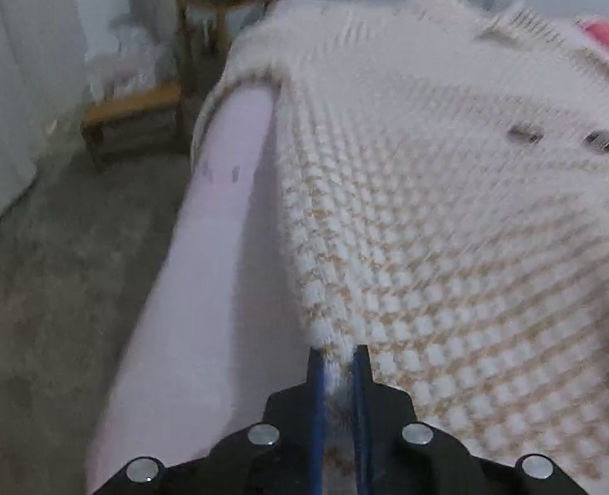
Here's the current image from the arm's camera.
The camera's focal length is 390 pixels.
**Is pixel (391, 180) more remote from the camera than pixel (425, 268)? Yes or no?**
Yes.

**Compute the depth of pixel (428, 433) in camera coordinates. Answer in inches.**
2.9 in.

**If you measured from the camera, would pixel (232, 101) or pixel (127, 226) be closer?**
Pixel (232, 101).

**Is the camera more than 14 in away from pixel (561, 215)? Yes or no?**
No.

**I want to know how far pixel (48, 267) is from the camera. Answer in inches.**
31.8 in.

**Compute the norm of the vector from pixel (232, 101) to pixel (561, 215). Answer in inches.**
10.1 in.

